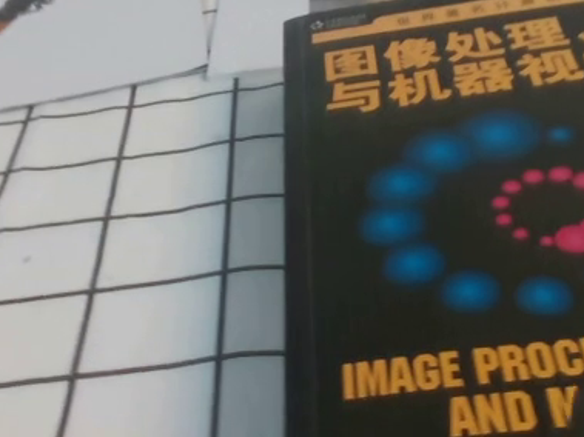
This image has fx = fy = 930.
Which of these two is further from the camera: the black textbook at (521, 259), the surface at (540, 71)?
Looks like the surface at (540, 71).

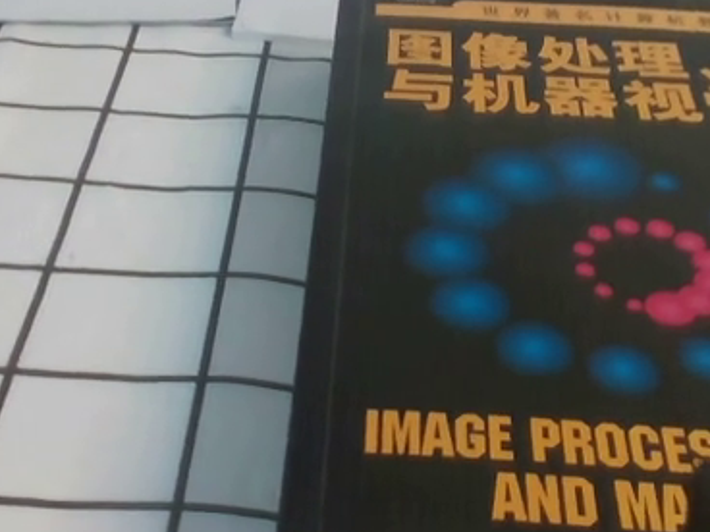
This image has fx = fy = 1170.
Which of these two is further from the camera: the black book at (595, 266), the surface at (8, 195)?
Looks like the surface at (8, 195).

